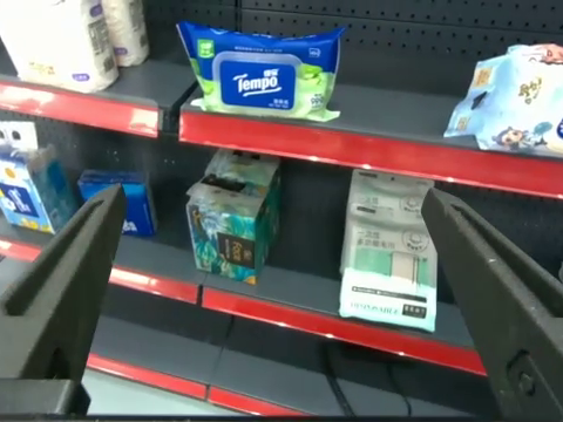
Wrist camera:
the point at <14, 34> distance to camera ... 512 millimetres
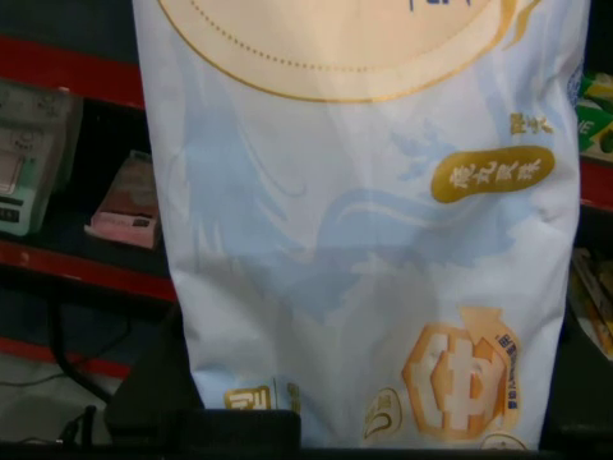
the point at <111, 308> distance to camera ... 1066 millimetres
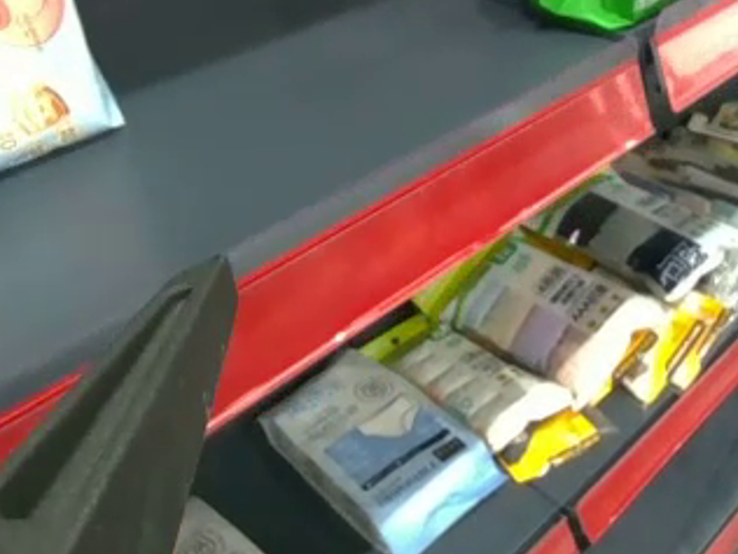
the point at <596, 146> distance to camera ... 355 millimetres
